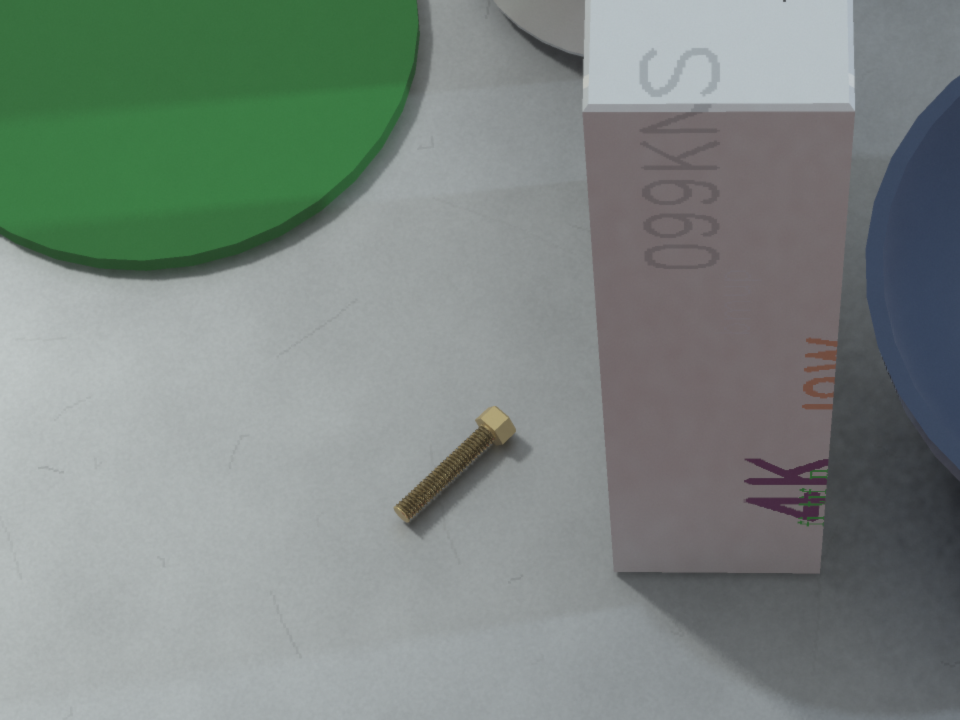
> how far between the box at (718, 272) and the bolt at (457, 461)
~4.6 inches
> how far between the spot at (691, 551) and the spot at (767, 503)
~0.9 inches
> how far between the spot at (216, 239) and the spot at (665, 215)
~6.5 inches
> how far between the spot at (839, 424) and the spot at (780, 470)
~2.1 inches
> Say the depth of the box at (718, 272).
~18.2 inches
